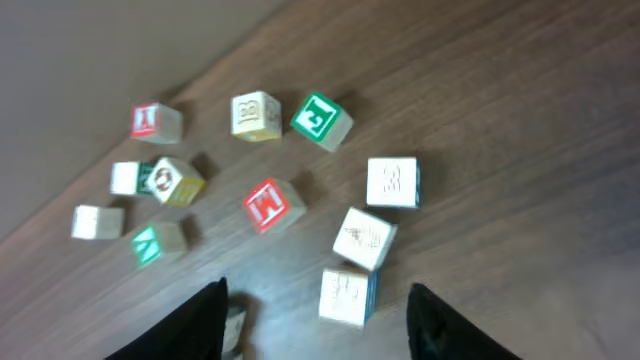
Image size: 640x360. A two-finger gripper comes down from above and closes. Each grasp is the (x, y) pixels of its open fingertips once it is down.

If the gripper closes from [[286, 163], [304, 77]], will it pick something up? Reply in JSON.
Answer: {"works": false, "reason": "slips"}

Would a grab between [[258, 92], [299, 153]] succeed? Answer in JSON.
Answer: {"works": false, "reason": "slips"}

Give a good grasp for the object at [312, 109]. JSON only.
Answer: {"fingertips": [[313, 156], [340, 95]]}

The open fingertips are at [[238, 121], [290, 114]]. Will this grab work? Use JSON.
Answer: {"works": true}

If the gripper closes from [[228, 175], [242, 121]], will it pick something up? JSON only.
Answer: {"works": false, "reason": "finger_hits_object"}

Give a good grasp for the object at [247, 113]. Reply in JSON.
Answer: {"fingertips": [[268, 89], [273, 150]]}

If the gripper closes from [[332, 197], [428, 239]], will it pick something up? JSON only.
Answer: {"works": true}

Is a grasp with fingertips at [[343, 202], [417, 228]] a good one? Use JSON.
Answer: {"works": false, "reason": "blocked"}

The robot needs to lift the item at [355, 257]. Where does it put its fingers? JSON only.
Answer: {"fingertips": [[336, 221], [405, 253]]}

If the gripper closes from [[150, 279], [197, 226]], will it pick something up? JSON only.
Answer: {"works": true}

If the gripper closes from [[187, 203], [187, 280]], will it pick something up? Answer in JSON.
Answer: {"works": false, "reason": "slips"}

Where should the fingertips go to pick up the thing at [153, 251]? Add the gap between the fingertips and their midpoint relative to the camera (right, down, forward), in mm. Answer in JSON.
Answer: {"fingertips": [[162, 205], [162, 280]], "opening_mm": 69, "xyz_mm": [-144, 60, 302]}

